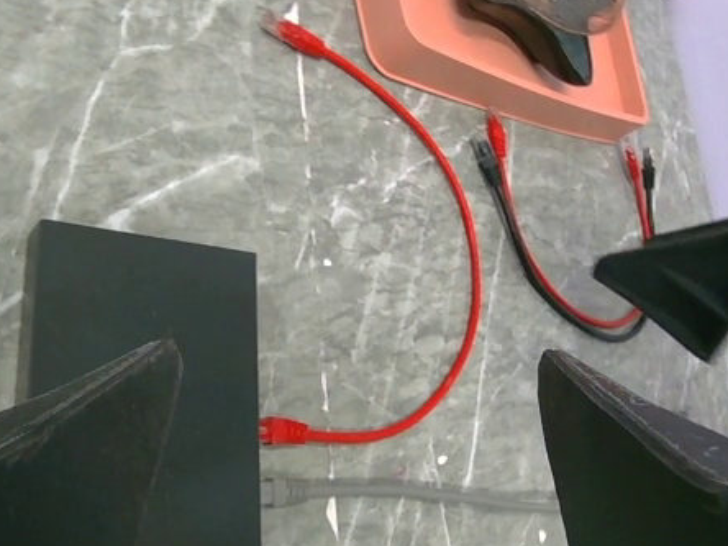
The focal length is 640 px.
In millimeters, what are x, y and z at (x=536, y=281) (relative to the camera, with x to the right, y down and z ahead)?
(135, 7, 497)

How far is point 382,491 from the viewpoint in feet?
1.179

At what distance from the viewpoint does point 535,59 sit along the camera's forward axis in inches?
21.63

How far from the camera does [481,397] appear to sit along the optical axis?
43.3 cm

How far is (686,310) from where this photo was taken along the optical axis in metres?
0.316

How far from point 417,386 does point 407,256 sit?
85mm

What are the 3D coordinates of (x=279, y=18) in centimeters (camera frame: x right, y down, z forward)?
(-5.3, -15.9, 40.5)

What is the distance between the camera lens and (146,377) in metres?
0.131

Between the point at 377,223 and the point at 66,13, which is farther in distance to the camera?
the point at 377,223

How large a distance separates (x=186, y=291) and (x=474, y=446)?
0.735 feet

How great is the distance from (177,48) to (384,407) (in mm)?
233

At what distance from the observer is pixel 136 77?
1.092ft

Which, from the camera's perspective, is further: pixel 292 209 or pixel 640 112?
pixel 640 112

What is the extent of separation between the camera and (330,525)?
13.31 inches

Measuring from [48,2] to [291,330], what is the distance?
0.661 ft

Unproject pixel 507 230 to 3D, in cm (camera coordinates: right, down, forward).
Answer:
(11.2, -3.3, 49.7)

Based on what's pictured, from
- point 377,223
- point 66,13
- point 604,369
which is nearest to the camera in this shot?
point 66,13

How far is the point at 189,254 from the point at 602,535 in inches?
9.26

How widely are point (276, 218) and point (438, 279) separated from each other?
0.128 meters

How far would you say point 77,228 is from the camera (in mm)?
270

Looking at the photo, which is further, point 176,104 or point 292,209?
point 292,209

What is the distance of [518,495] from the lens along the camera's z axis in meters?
0.432

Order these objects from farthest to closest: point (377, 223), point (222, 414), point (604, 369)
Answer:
point (604, 369), point (377, 223), point (222, 414)
